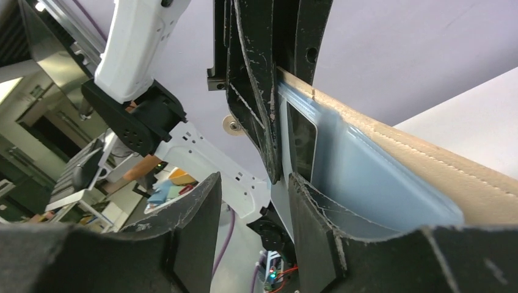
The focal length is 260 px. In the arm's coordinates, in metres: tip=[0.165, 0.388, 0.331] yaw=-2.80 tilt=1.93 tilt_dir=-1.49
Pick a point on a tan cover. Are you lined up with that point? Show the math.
Tan cover: at (482, 190)
Spot straight below the gripper: below the image
Error right in the image ≈ 0.072 m
Error up in the image ≈ -0.072 m (as if seen from straight overhead; perspective puts the point's pixel above the landing spot)
Image right, in the arm's axes = (cos(yaw), sin(yaw)) = (cos(-2.80), sin(-2.80)) = (-0.942, -0.335)
Image up, in the arm's axes = (-sin(yaw), cos(yaw)) = (0.335, -0.942)
Move = error right × image right + error up × image up = 0.072 × (-0.942, -0.335) + (-0.072) × (0.335, -0.942) = (-0.092, 0.044) m
Target = tip + move = (0.165, 0.388) + (-0.092, 0.044) = (0.073, 0.432) m
Distance to move = √((-0.092)² + 0.044²) = 0.102 m
Lined up (within 0.02 m)? 0.102 ≥ 0.02, so no
